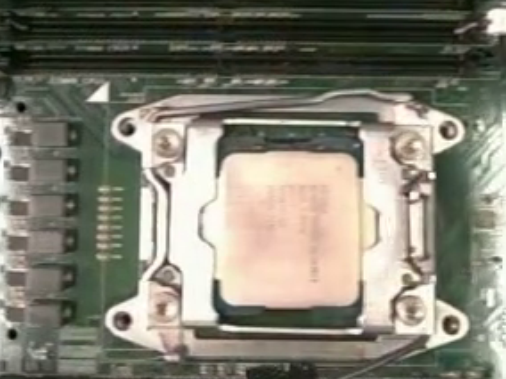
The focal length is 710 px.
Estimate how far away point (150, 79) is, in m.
0.210
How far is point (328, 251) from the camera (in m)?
0.197
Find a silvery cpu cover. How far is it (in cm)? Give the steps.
Pixel: (180, 219)
Edge pixels: (141, 229), (433, 223)
Apparent size = sqrt((433 - 141)^2 + (229 - 223)^2) = 292 px
Real size ≈ 8.3 cm
Distance = focal length * real size / apparent size = 710 * 8.3 / 292 = 20.2 cm
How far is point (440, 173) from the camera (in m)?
0.207
